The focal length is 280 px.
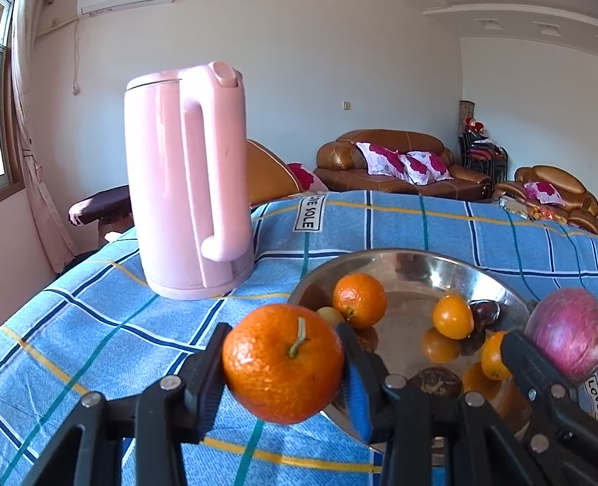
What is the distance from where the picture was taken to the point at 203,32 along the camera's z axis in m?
1.711

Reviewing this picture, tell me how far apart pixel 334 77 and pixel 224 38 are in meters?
1.158

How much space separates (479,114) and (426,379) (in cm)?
476.4

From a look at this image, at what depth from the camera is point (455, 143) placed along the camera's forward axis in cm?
364.6

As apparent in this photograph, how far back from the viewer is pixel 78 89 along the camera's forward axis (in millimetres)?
1374

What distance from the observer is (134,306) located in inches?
9.61

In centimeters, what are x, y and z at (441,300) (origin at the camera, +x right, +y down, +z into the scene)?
(12.7, 4.8, 21.7)

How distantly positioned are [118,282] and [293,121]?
8.078 feet

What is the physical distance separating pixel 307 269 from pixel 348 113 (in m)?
2.777

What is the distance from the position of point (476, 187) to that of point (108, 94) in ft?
12.306

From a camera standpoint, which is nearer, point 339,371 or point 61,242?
point 339,371

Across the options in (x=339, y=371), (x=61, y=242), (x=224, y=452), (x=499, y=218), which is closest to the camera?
(x=339, y=371)

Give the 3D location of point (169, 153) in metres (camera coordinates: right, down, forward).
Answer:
(-0.109, -0.078, 0.207)

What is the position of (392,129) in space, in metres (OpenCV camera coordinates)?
(1.132, -1.372, 2.994)

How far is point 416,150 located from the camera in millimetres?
2830

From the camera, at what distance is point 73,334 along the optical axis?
177 millimetres

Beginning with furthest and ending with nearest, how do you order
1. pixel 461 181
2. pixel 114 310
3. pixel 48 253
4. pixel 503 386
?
1. pixel 461 181
2. pixel 48 253
3. pixel 114 310
4. pixel 503 386

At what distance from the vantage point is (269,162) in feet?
4.078

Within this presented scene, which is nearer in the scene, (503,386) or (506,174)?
(503,386)

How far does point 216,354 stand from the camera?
8.7 cm

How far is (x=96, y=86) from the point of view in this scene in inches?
57.15

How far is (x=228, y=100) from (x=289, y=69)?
2.558 meters

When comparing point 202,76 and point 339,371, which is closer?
point 339,371
